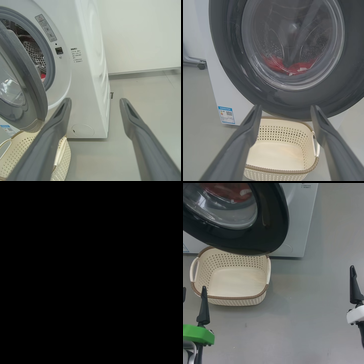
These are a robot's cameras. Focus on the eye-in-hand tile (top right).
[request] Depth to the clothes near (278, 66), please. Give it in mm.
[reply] 448 millimetres
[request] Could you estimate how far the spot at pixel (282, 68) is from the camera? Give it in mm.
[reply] 448 millimetres
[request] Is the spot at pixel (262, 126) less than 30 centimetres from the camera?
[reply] no
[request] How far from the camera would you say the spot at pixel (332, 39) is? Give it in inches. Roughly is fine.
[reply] 14 inches
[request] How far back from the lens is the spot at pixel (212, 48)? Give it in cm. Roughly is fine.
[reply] 41 centimetres
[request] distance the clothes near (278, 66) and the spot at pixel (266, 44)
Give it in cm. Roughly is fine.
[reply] 8 centimetres
